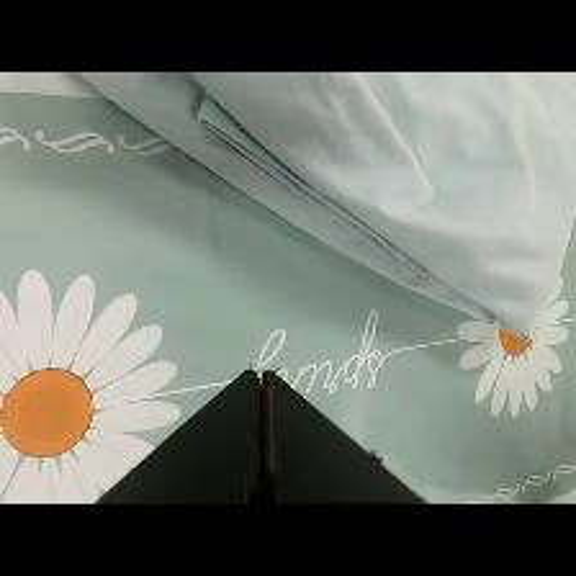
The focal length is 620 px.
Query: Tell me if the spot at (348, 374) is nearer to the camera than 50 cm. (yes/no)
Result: yes
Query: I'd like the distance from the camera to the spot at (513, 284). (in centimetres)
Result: Close to 38.0 cm.
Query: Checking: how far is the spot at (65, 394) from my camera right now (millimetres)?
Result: 260 mm from the camera.
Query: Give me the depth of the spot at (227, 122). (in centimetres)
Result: It's roughly 29.5 cm from the lens.
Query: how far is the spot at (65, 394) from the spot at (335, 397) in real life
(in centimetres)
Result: roughly 14.5 cm
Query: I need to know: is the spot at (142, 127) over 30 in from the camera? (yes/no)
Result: no
